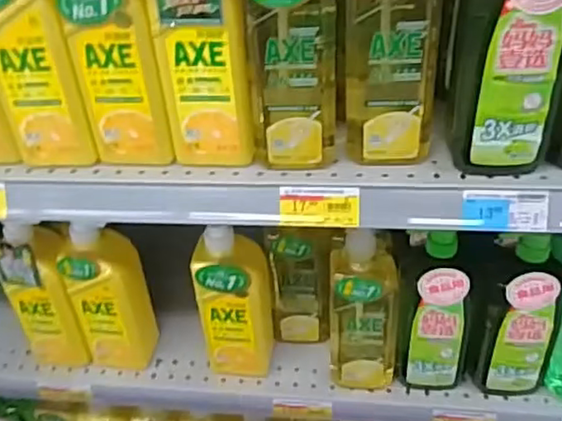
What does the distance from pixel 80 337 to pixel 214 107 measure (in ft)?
1.437

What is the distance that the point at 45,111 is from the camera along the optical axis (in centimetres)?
60.9

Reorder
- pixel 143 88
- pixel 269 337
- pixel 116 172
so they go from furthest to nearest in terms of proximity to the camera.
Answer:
pixel 269 337
pixel 116 172
pixel 143 88

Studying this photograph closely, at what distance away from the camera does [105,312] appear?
0.807 meters

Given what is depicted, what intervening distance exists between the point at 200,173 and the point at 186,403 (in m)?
0.454

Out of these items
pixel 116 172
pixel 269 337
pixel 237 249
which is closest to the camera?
pixel 116 172

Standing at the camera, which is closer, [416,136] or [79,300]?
[416,136]

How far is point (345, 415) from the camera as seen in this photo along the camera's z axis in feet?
2.761

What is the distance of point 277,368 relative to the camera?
0.874m

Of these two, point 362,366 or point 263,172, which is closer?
point 263,172

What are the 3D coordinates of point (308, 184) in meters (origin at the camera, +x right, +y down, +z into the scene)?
(0.028, -0.027, 0.620)

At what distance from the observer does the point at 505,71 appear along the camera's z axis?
0.531 m

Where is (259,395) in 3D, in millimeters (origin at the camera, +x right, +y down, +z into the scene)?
(-29, 255, 864)

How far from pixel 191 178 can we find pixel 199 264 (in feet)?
0.484

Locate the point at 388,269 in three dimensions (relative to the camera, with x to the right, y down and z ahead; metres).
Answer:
(0.130, 0.071, 0.755)

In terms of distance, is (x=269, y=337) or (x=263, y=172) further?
(x=269, y=337)

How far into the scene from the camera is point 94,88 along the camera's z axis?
23.37 inches

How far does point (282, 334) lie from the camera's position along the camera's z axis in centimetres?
88.7

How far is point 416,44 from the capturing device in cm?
54.4

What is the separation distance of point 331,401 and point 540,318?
0.289 m

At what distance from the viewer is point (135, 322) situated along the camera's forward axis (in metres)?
0.847

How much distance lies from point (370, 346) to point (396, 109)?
33.0 cm

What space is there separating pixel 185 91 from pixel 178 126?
1.62 inches
